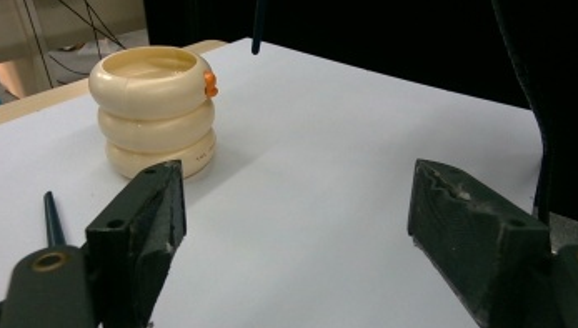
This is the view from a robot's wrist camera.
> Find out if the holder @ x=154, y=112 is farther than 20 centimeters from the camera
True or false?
true
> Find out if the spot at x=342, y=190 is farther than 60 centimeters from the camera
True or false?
false
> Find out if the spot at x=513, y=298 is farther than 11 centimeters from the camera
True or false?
false
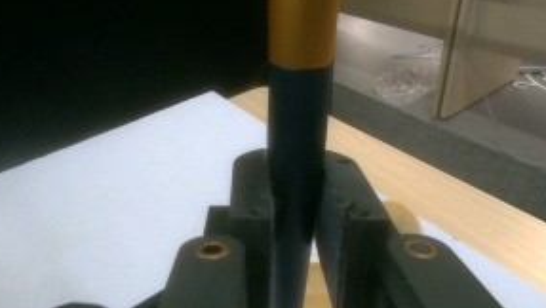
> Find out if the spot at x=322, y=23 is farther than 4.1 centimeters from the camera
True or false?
true
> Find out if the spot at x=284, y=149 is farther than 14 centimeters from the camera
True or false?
false
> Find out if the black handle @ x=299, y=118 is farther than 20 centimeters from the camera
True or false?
false
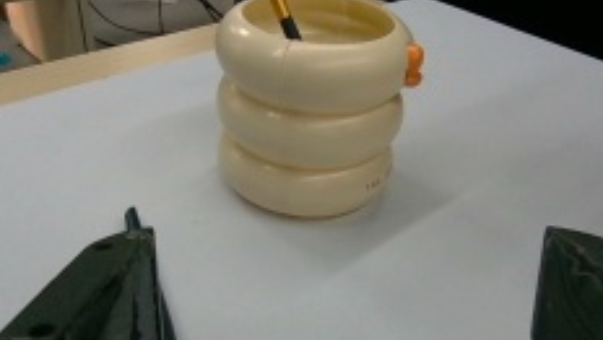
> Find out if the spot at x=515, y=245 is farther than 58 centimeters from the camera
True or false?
false
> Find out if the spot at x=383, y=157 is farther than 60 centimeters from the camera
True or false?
false
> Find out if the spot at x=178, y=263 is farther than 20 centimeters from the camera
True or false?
true
